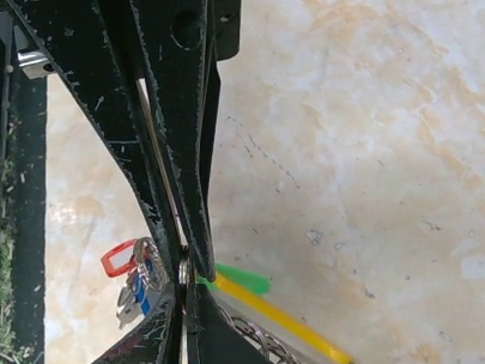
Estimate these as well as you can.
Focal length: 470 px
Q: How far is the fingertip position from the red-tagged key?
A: roughly 13.9 cm
